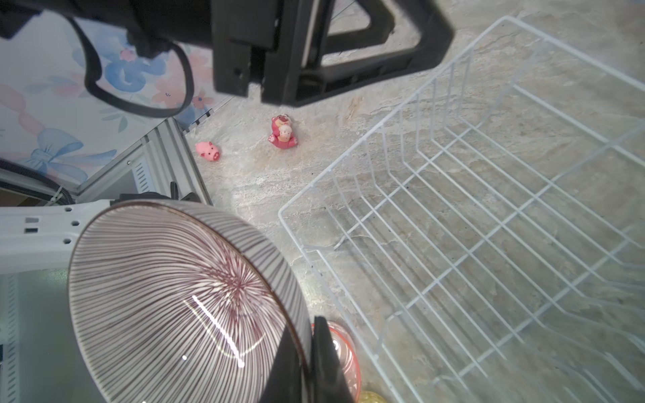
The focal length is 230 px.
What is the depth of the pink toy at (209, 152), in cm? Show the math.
True size ≈ 4.6 cm
Edges: (199, 142), (217, 159)
Size in the image = sqrt((217 - 199)^2 + (159 - 142)^2) = 25 px
Depth = focal length * true size / size in the image = 230 * 4.6 / 25 = 42.3 cm
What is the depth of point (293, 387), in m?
0.061
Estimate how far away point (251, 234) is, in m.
0.085
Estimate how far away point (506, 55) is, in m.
0.355
